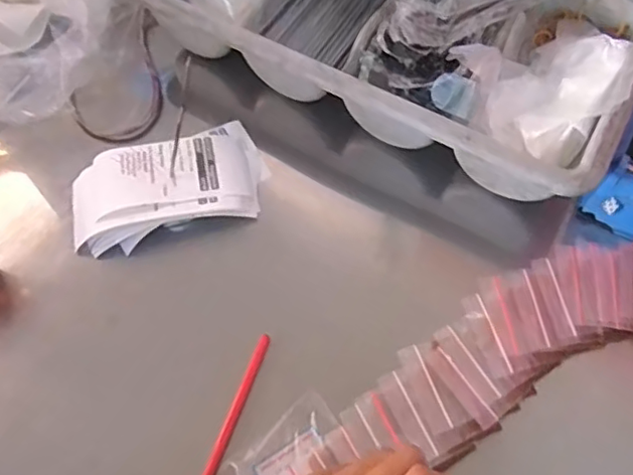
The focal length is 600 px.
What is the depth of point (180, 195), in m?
0.551
